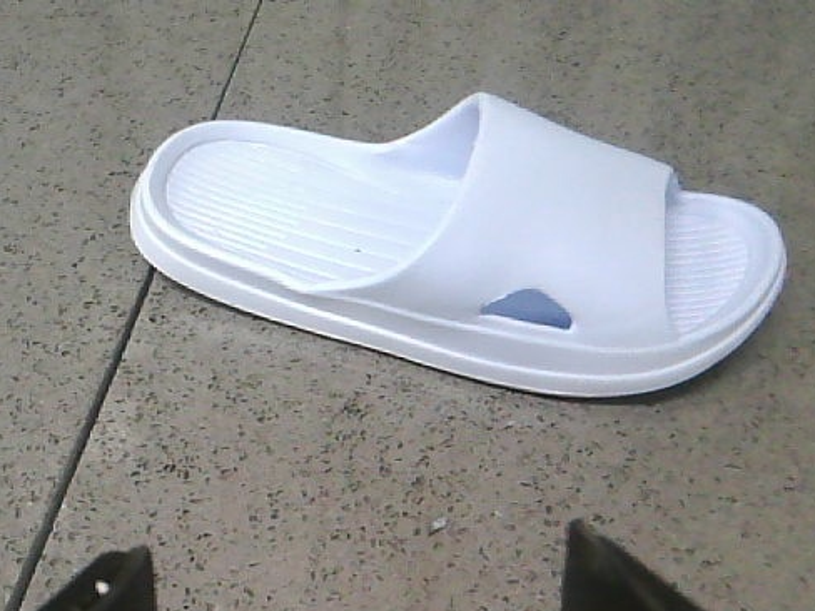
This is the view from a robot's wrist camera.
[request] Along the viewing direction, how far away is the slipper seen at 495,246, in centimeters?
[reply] Approximately 27.2 centimeters.
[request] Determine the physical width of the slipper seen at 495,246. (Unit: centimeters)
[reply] Approximately 10.0 centimeters.
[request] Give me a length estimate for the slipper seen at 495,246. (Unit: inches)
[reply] Approximately 9.0 inches.
